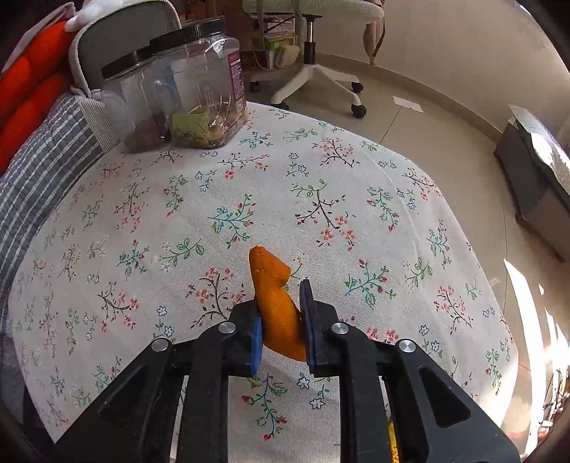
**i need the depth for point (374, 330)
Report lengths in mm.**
139 millimeters

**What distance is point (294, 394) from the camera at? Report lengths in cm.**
11.9 centimeters

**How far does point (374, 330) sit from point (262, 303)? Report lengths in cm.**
9.6 centimeters

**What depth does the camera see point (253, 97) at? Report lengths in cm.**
84.6 centimeters

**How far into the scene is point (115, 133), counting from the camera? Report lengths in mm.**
273 millimeters

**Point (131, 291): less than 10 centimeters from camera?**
no

